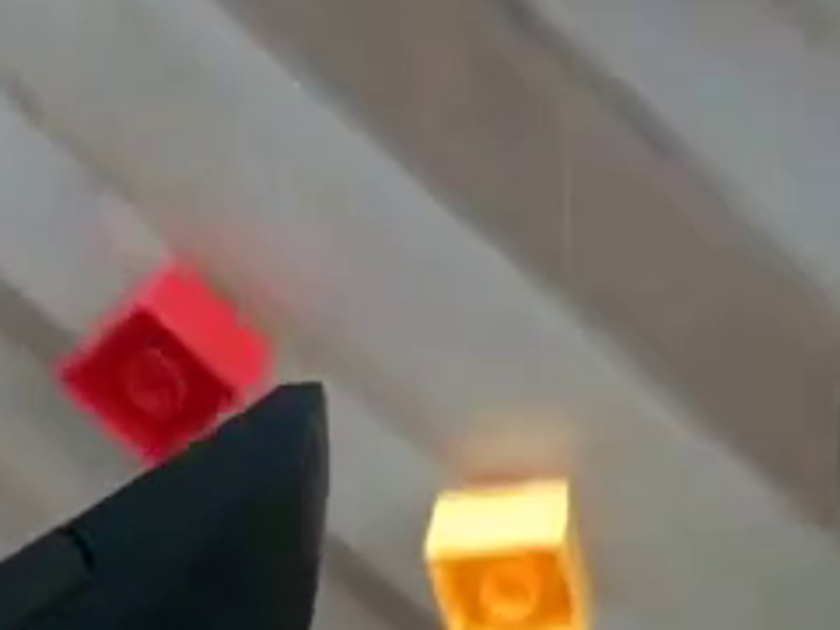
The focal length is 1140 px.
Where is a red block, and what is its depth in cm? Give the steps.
Position in the image: (166, 362)
Edge pixels: (110, 430), (233, 306)
Apparent size = sqrt((233 - 110)^2 + (430 - 306)^2) = 175 px
Real size ≈ 3.9 cm
Distance = focal length * real size / apparent size = 1140 * 3.9 / 175 = 25.4 cm
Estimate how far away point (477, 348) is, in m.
0.26
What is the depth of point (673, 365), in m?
0.25
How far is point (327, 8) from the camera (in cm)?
22.8
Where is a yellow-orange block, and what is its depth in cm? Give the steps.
Position in the image: (505, 565)
Edge pixels: (429, 577), (583, 564)
Apparent size = sqrt((583 - 429)^2 + (577 - 564)^2) = 155 px
Real size ≈ 3.6 cm
Distance = focal length * real size / apparent size = 1140 * 3.6 / 155 = 26.5 cm
